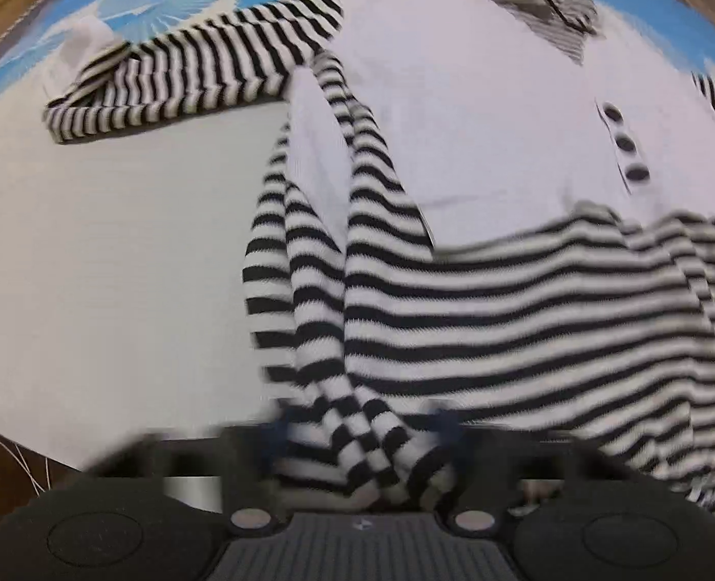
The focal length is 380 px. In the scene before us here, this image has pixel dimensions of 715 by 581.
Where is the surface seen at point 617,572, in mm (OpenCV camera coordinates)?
(40, 43, 36)

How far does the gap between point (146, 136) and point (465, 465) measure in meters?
0.314

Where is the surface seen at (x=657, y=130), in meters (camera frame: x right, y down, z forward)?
(0.288, -0.163, 0.261)

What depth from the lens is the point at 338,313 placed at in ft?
0.536

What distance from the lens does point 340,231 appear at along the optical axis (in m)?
0.185

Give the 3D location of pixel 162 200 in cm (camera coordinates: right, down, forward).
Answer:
(-13.2, -6.3, 23.0)

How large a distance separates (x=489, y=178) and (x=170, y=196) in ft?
0.683

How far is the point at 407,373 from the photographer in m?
0.163

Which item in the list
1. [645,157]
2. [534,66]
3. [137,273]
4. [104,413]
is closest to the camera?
[104,413]

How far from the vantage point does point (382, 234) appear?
0.622 feet

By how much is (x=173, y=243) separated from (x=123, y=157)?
0.373 ft

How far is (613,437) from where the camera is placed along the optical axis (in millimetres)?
154

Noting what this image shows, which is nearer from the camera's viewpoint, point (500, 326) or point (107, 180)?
point (500, 326)

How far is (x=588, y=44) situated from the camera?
32.5 cm

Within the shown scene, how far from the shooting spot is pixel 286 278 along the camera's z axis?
0.166 m

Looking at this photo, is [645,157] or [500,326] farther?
[645,157]

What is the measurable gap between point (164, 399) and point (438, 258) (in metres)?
0.163

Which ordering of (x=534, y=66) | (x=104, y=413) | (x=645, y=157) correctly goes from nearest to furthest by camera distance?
(x=104, y=413), (x=645, y=157), (x=534, y=66)

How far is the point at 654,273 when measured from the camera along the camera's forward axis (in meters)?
0.188

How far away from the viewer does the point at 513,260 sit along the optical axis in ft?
0.644

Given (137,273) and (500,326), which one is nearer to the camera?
(500,326)

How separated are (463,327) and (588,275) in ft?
0.269

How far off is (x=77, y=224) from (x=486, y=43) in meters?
0.391
